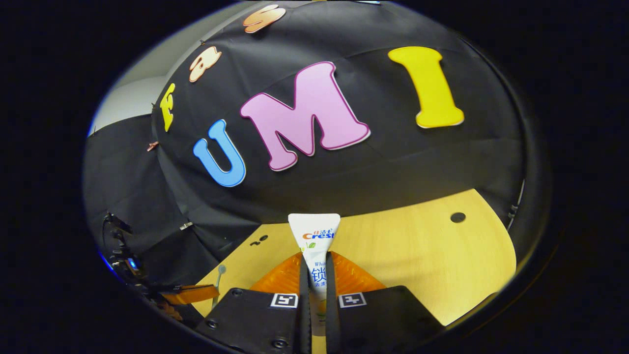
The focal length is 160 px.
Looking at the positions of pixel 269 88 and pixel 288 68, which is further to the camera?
pixel 269 88

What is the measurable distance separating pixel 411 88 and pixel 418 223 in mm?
465

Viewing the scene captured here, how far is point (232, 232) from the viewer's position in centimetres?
95.0

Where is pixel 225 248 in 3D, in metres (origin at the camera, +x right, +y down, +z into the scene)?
(-0.662, 0.566, 0.940)

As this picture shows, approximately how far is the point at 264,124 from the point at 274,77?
0.186m

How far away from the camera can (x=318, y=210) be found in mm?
649

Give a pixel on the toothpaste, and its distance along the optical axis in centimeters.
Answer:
(315,246), 12.6 centimeters

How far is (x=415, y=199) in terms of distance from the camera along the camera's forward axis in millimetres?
493

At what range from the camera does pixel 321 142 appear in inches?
18.55

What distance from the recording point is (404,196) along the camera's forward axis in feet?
1.643

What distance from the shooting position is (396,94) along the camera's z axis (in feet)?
1.071

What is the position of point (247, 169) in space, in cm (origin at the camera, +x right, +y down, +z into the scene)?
(-27.9, -5.4, 61.1)

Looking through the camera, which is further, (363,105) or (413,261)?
(363,105)

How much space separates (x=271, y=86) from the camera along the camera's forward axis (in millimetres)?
404

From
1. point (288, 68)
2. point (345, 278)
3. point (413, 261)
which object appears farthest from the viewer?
point (288, 68)

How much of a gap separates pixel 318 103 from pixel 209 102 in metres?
0.475

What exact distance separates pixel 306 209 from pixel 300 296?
600mm

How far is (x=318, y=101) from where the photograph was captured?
1.317 ft
